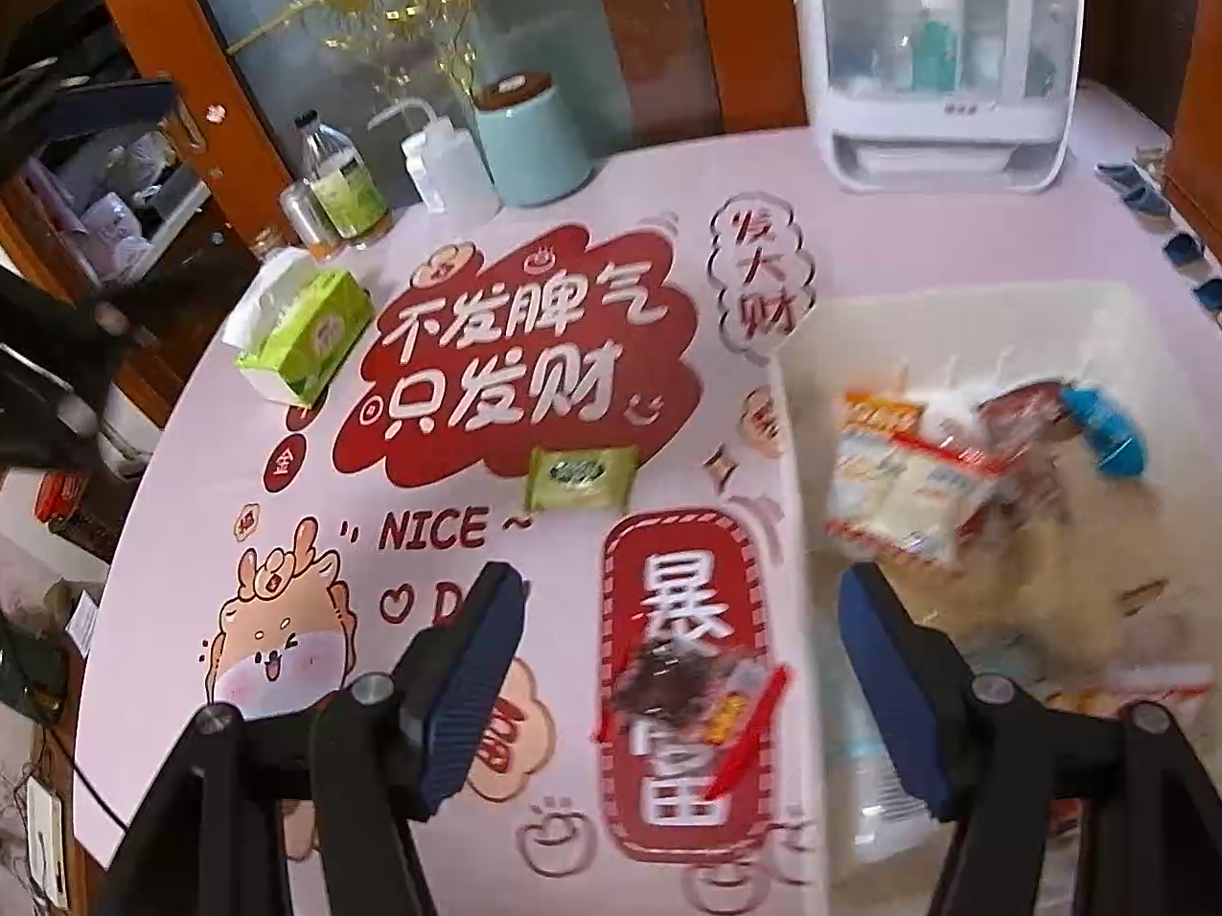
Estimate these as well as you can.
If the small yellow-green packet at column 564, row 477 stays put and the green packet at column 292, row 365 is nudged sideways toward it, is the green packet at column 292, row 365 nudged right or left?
right
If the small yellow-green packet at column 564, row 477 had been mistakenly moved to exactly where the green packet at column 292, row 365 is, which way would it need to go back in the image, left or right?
right
